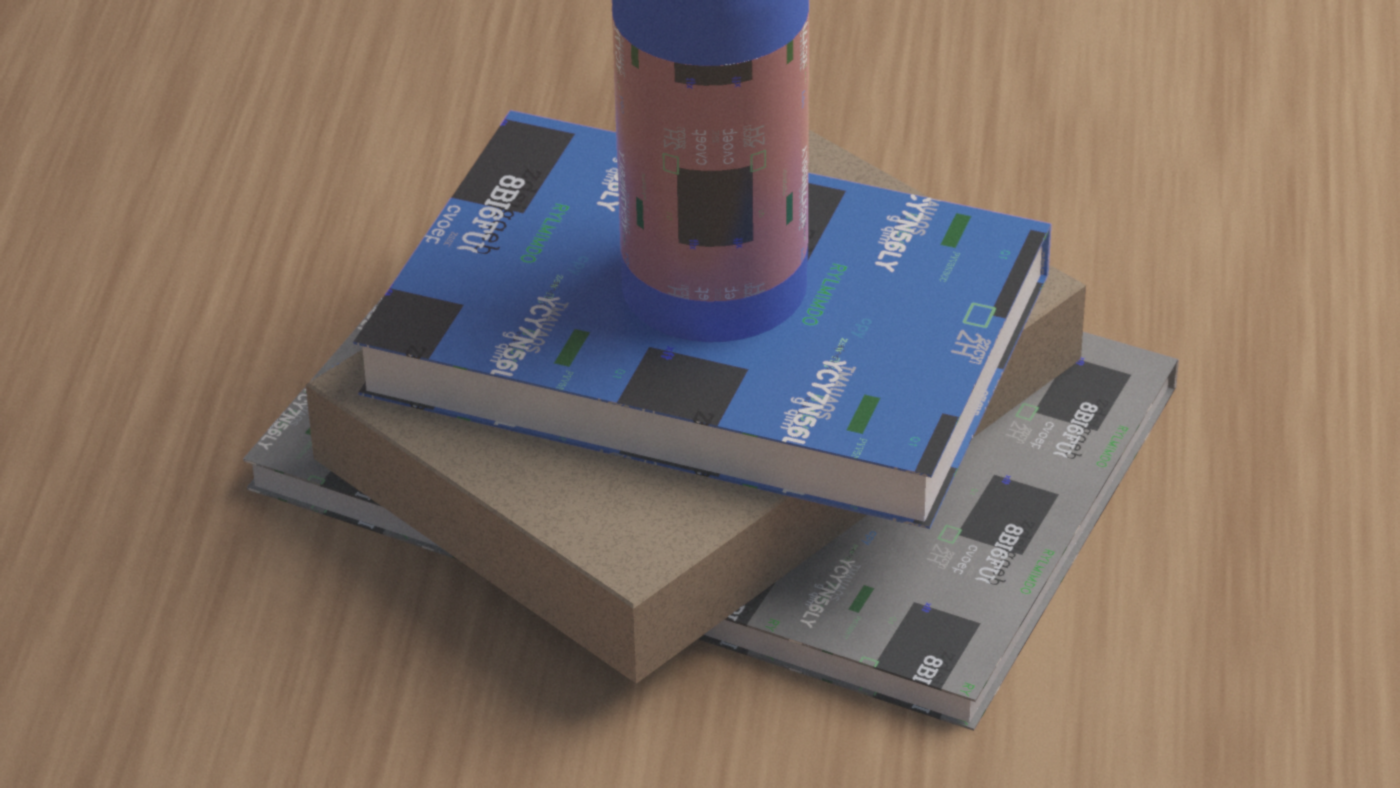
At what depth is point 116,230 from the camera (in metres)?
1.168

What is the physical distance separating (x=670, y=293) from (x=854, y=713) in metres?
0.128

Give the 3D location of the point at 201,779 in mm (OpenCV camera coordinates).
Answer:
(-135, 104, 985)

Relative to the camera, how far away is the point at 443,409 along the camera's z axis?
103.3 centimetres

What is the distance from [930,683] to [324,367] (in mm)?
222

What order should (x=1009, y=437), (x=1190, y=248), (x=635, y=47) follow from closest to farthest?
1. (x=635, y=47)
2. (x=1009, y=437)
3. (x=1190, y=248)

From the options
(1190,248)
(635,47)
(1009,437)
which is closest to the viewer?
(635,47)

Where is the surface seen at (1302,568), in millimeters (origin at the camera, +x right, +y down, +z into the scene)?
(173, 50, 1041)

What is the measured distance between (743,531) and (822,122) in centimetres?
24.8

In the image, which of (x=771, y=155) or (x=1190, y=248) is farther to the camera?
(x=1190, y=248)

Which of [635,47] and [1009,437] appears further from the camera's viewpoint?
[1009,437]

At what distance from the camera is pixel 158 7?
1263mm

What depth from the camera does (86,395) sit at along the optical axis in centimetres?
110.7

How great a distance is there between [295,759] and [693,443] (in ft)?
0.457

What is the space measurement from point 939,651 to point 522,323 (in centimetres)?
15.1

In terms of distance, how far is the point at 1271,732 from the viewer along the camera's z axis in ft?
3.257

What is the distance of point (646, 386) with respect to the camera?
101.0 centimetres

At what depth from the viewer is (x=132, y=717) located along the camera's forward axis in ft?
3.291

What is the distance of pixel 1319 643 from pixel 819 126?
0.279 metres

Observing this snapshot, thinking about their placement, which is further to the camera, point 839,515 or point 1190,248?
point 1190,248

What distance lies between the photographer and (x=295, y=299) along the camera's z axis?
3.741 feet

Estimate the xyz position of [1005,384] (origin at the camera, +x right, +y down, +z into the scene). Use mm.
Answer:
(90, -3, 1066)

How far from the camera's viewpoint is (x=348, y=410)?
103.5 centimetres
